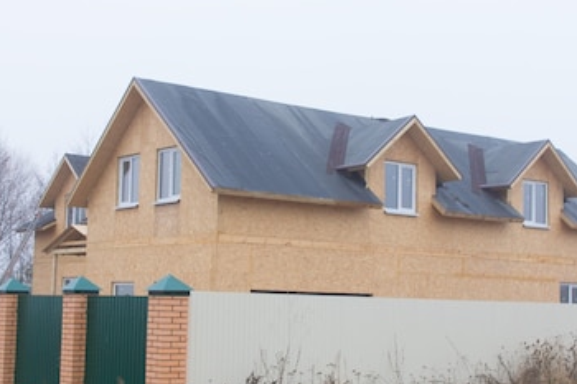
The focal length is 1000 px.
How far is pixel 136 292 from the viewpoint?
72.2 feet

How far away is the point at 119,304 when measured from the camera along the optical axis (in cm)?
1405

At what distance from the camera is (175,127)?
2016 cm

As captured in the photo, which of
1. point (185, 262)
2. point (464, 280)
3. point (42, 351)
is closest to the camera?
point (42, 351)

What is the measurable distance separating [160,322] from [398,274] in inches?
416

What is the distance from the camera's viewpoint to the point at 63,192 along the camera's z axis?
32344mm

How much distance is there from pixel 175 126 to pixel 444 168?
6.97 meters

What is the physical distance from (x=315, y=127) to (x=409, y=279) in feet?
13.8

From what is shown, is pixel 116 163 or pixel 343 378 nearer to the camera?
pixel 343 378

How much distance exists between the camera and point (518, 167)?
25375 millimetres

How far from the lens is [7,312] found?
1633 cm

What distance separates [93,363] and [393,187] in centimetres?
1053

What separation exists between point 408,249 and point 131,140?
682 cm

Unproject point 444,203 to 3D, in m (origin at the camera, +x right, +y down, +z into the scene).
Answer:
(3.69, 0.27, 23.59)

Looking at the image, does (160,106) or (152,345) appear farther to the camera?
(160,106)

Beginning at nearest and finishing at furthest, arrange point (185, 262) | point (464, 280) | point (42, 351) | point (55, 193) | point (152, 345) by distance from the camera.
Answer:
point (152, 345) < point (42, 351) < point (185, 262) < point (464, 280) < point (55, 193)

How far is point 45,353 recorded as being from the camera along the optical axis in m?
15.5

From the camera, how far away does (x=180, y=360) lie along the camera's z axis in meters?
13.1

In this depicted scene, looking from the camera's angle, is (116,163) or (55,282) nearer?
(116,163)

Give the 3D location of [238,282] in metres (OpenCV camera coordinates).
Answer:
(-1.00, 1.81, 19.92)

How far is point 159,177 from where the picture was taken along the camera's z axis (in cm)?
2169

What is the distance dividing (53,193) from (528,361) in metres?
19.4

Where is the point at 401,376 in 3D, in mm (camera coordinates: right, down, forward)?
(1784, 2917, 15750)
